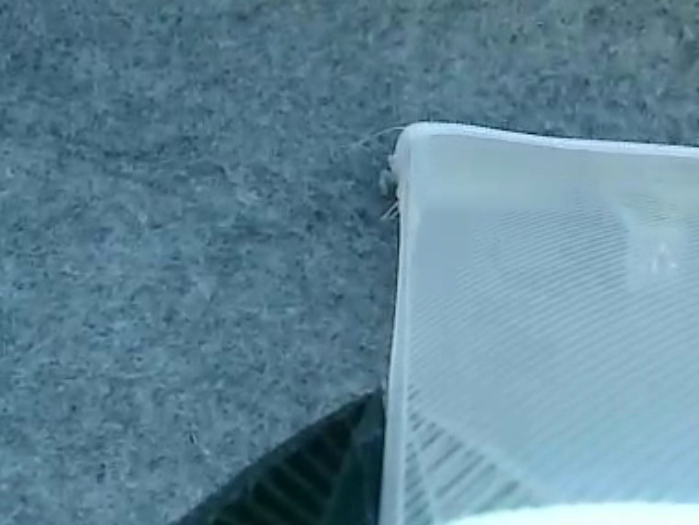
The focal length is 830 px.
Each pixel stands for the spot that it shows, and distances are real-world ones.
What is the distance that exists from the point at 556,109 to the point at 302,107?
7.9 cm

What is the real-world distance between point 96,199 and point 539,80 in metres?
0.143

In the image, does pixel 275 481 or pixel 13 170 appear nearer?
pixel 275 481

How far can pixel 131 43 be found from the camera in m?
0.269

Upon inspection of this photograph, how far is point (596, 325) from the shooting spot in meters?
0.237

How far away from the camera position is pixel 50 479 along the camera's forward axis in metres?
0.259

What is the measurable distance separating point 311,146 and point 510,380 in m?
0.094

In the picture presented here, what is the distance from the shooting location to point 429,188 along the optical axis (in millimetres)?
252

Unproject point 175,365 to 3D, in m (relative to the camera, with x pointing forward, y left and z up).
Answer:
(0.259, 0.053, -0.032)

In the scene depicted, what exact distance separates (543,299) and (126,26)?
0.154 meters

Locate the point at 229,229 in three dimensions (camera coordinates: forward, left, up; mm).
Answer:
(262, 37, 10)

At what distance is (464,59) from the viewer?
10.31 inches

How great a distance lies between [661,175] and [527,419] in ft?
0.277

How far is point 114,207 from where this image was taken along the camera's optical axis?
0.265m

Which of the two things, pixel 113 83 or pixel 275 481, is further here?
pixel 113 83

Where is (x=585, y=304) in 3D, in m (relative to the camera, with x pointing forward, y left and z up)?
(0.238, -0.069, -0.012)

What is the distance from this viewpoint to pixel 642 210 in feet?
0.798

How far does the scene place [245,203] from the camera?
0.262 m

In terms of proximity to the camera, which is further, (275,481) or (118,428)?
(118,428)

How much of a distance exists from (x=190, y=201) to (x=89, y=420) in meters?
0.074

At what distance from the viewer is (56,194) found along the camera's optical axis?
267 millimetres
